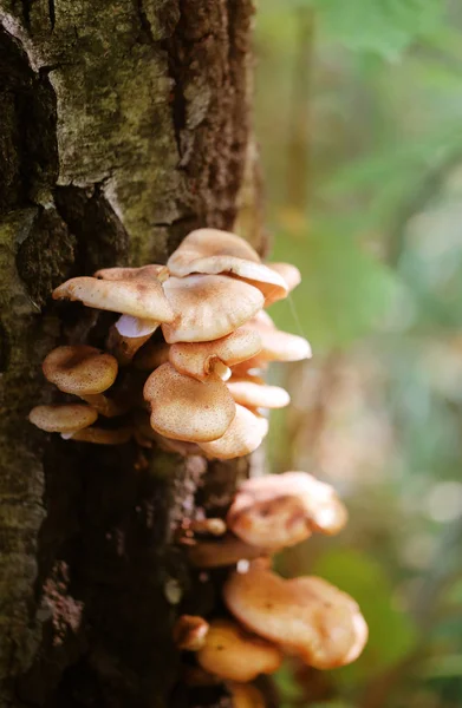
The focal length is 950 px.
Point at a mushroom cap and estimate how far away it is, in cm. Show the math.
Position in the image: (298, 615)
Endpoints: (226, 582), (363, 644)
Size in the image = sqrt((363 - 226)^2 + (644 - 582)^2) = 150 px
Actual size ≈ 6.5 cm
Depth = focal length * actual size / size in the image = 950 * 6.5 / 150 = 41.2 cm
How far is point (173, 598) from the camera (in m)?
0.41
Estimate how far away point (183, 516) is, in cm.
42.2
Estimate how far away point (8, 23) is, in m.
0.33
